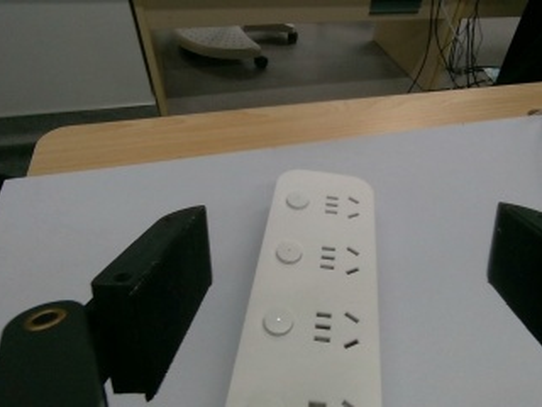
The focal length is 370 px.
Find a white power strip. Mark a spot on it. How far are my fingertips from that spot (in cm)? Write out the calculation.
Where the fingertips would meet: pixel (341, 228), depth ≈ 11.4 cm
White power strip: pixel (309, 351), depth ≈ 17.4 cm
Ahead = object depth − fingertip depth = 17.4 − 11.4 = 6.0 cm
Right of the fingertips ≈ -1.0 cm
Down from the fingertips ≈ 6.3 cm
Straight-line distance = √(ahead² + right² + down²) = √(6.0² + (-1.0)² + 6.3²) = 8.8 cm
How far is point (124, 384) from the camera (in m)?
0.070
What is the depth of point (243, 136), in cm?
37.0
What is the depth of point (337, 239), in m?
0.222
